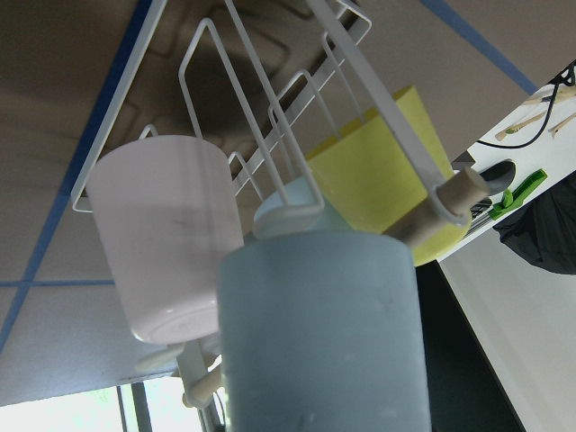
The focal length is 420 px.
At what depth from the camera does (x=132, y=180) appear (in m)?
0.19

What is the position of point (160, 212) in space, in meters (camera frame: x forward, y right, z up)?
(0.185, -0.057, 0.001)

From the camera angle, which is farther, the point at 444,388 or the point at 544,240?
the point at 544,240

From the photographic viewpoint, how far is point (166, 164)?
0.19 metres

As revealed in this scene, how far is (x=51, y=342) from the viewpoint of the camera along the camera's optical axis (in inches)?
20.88

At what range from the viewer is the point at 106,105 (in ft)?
0.89

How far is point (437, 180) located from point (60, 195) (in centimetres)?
28.6

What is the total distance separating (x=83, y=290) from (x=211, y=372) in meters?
0.26

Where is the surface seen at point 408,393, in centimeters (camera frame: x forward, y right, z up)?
(11.0, 3.2, -4.8)

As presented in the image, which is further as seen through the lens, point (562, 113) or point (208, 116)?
point (562, 113)

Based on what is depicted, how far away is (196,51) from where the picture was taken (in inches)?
10.23

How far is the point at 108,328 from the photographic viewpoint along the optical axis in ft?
1.82

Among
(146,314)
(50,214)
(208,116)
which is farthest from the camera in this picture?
(50,214)

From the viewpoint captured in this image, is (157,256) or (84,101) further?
(84,101)

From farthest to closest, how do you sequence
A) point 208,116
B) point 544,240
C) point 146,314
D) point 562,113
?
point 544,240 > point 562,113 > point 208,116 > point 146,314

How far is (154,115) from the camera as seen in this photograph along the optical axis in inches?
11.41

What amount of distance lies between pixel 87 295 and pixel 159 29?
336mm

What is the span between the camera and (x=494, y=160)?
0.79 meters

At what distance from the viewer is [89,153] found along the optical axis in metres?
0.30

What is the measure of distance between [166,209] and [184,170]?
2.1 centimetres

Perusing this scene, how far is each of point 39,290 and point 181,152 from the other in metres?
0.32

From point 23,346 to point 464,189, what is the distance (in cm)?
56.2

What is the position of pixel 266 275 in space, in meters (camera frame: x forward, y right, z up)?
(0.114, -0.006, -0.017)
